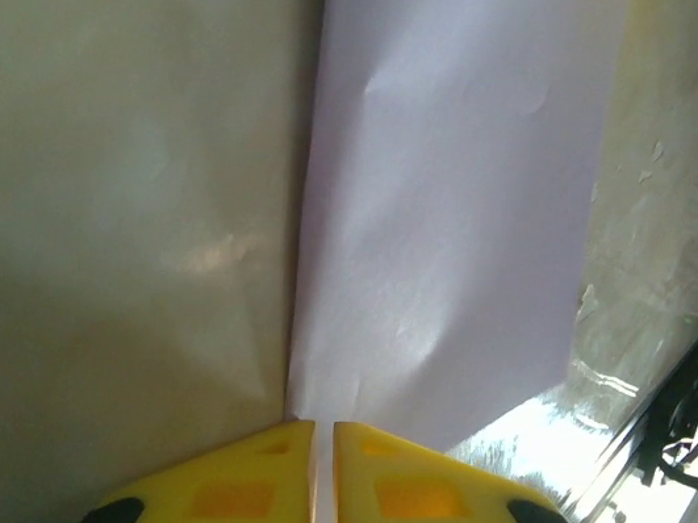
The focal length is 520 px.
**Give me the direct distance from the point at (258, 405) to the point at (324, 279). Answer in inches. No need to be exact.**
roughly 1 inch

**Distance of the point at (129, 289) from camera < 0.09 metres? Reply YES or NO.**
YES

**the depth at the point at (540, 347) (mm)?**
roughly 158 millimetres

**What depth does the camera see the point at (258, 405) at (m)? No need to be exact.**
roughly 0.08 metres

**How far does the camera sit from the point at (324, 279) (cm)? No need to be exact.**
roughly 8 centimetres

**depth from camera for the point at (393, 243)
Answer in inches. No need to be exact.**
roughly 4 inches

